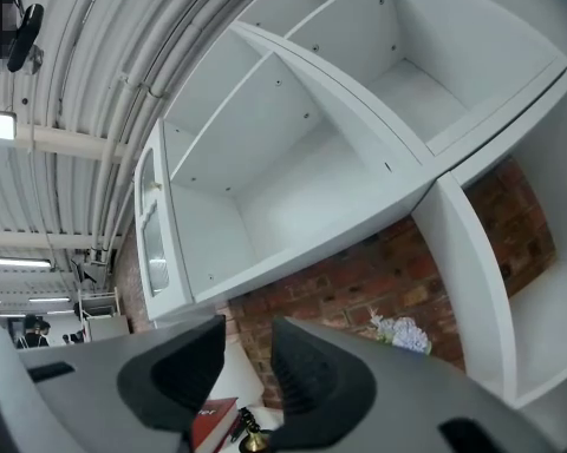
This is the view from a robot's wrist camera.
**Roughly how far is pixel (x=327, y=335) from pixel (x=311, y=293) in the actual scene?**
approximately 46.2 cm

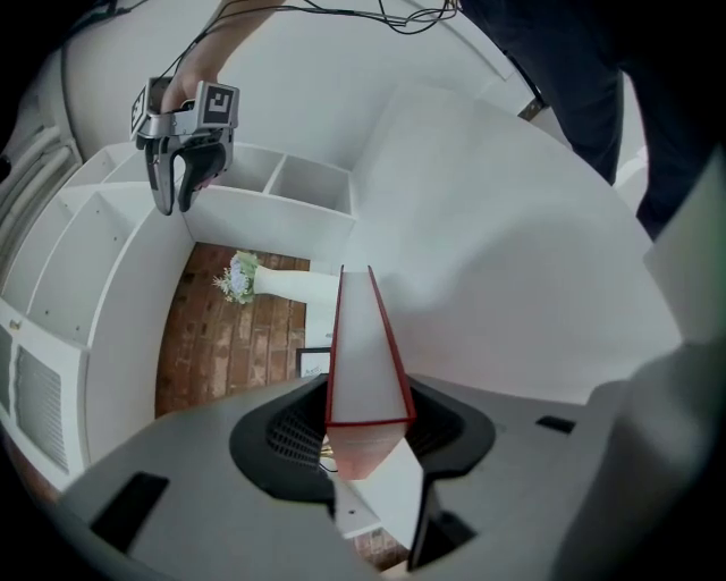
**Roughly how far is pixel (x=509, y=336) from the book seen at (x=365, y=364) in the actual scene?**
approximately 13.6 cm

